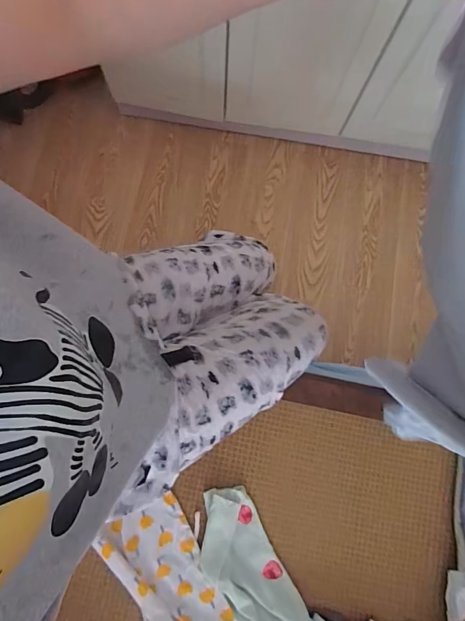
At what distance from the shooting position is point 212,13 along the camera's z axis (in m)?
0.30

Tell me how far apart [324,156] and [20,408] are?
1.20 m

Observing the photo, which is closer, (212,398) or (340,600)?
(212,398)

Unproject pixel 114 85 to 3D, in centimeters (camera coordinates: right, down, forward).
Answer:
(-34.7, -65.9, 107.4)

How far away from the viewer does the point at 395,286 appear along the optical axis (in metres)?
1.16

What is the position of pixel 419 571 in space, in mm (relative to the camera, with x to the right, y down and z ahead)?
(297, 416, 627)

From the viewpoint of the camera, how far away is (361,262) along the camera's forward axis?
1.19 m

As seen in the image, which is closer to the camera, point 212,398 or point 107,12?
point 107,12

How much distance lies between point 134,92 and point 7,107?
0.36 m

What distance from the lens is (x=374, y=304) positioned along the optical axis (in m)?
1.16

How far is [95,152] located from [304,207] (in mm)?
700

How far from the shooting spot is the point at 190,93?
106.9 centimetres

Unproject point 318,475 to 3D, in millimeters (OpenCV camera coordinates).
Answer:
(146, 281, 662)

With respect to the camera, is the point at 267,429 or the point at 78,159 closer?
the point at 267,429

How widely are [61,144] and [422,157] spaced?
1.17 meters

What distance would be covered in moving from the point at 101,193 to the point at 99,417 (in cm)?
101.8

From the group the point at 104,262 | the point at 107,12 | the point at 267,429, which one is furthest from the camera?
the point at 267,429

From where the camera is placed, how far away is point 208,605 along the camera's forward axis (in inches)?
23.45

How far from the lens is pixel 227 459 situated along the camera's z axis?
0.66m

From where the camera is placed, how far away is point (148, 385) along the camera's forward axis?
0.49 metres

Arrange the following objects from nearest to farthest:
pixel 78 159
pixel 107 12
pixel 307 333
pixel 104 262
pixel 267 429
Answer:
1. pixel 107 12
2. pixel 104 262
3. pixel 307 333
4. pixel 267 429
5. pixel 78 159

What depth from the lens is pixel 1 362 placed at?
0.25 metres

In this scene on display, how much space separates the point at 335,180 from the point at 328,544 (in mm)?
1008
